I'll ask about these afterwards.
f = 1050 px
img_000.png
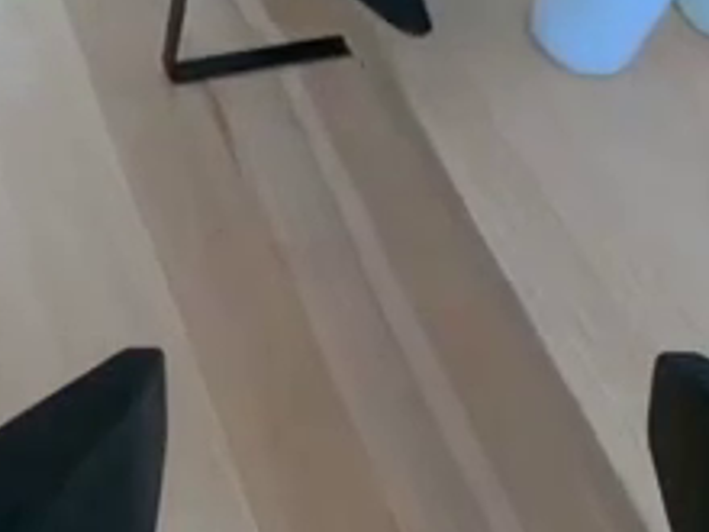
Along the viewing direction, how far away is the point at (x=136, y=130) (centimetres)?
44.5 cm
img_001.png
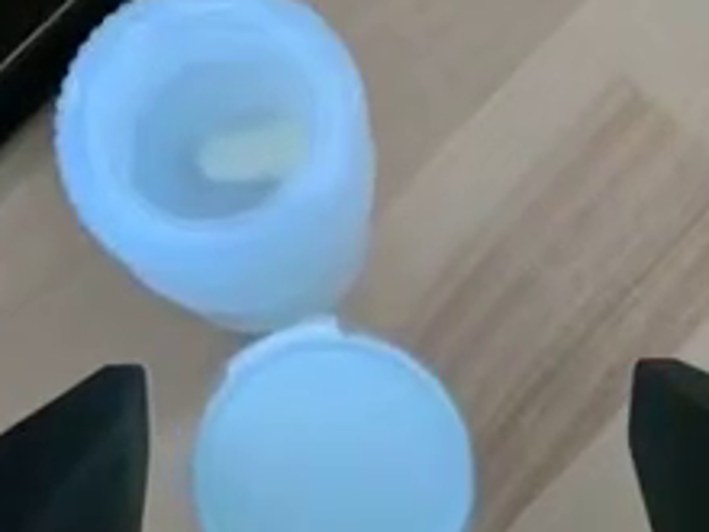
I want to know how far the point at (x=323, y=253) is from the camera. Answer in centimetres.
12.2 cm
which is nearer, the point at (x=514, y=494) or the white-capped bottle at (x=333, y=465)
The white-capped bottle at (x=333, y=465)
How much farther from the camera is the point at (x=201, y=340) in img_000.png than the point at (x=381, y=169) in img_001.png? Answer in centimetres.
23.2 cm
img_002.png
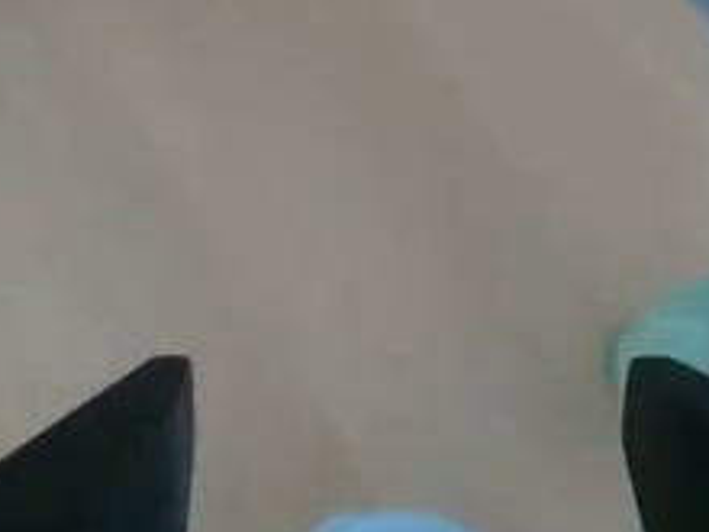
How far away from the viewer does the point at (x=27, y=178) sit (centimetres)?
17.6 cm
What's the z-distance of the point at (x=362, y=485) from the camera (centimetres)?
17.2 cm
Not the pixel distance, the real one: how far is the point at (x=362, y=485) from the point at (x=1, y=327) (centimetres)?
6.4 cm
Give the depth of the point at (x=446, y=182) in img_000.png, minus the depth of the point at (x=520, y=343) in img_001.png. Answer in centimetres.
11.7 cm
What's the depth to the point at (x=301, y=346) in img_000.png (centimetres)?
40.7 cm
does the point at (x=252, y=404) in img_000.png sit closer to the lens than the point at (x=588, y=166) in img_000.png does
No
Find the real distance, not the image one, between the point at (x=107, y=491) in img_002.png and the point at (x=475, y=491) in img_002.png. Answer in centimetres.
10.7 cm
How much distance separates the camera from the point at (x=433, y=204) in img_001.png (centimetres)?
16.4 cm
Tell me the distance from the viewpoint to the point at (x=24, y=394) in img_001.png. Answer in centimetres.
16.2 cm
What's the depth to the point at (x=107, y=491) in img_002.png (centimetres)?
7.6 cm
